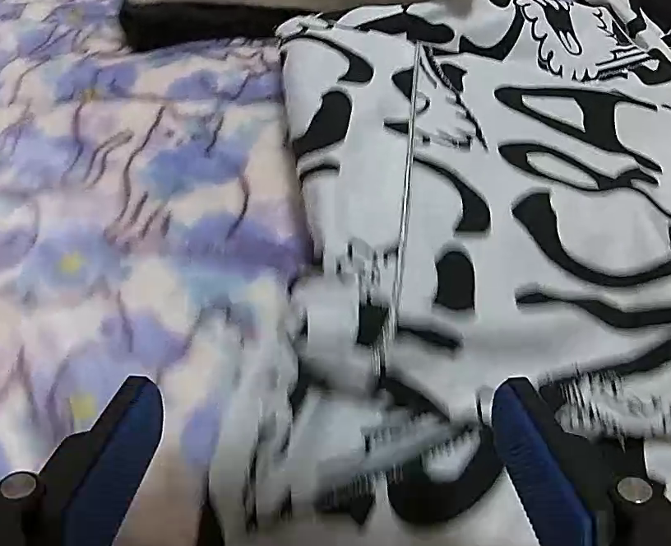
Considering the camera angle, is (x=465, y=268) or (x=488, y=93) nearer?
(x=465, y=268)

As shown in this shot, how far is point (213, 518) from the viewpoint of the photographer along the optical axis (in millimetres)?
165

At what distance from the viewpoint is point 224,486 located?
166 mm

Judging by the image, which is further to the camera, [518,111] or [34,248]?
[518,111]

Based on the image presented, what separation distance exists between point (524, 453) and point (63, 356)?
0.182m

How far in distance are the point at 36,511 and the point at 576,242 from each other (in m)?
0.220

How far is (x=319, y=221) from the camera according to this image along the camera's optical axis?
20.4cm

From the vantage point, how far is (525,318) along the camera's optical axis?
7.45 inches

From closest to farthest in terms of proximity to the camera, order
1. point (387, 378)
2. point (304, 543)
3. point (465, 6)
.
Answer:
point (304, 543) → point (387, 378) → point (465, 6)

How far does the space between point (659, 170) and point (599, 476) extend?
9.30 inches

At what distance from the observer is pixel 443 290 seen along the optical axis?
193 mm

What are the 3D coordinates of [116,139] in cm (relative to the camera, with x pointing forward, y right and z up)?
(25.8, -12.2, 7.4)

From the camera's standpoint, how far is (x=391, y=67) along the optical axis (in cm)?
25.9

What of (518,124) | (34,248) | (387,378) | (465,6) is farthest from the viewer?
(465,6)

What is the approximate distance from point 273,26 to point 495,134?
0.178m

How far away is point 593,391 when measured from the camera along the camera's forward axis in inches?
6.83

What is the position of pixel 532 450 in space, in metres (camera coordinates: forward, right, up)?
(0.089, 0.038, -0.034)

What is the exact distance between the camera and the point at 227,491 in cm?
16.5

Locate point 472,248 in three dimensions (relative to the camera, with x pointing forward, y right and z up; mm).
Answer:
(205, 57, 10)

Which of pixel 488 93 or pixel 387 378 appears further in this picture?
pixel 488 93

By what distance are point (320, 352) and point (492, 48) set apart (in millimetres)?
241

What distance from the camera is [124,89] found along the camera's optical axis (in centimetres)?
28.4
